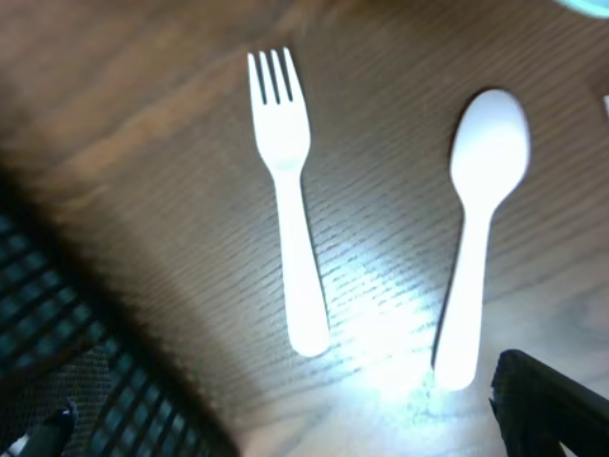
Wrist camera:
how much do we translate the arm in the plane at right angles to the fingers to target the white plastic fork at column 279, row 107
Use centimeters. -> Aiming the tool tip at the white plastic fork at column 279, row 107 without moving forward requires 0.9 centimetres left and 4.1 centimetres up.
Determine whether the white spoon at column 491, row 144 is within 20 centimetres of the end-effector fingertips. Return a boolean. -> true
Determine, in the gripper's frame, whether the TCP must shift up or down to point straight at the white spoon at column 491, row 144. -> To aim directly at the white spoon at column 491, row 144, the end effector must shift, in its own frame, up.
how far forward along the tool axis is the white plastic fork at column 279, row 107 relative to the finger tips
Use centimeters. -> The gripper's remaining advance to be level with the white plastic fork at column 279, row 107 is 13.0 centimetres.
